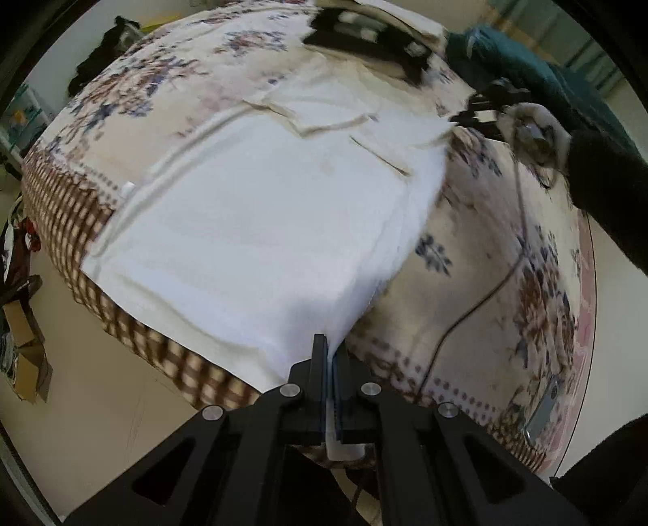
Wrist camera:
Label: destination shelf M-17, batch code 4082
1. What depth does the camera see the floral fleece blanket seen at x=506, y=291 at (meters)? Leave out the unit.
0.349
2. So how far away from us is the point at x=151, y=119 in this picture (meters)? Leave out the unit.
0.301
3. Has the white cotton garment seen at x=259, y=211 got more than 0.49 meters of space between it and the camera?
no
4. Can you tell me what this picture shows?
A black gripper holds the edge of a white garment spread out on a floral-covered surface, with folded dark clothes and a person's gloved hand nearby.
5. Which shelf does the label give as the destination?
The label gives shelf M-17 as the destination.
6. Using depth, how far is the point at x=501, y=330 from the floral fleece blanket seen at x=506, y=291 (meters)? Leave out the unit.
0.070
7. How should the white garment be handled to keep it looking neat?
Gently, smoothing out the wrinkles before folding.
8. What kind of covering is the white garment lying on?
A floral cover with a brown checked border.
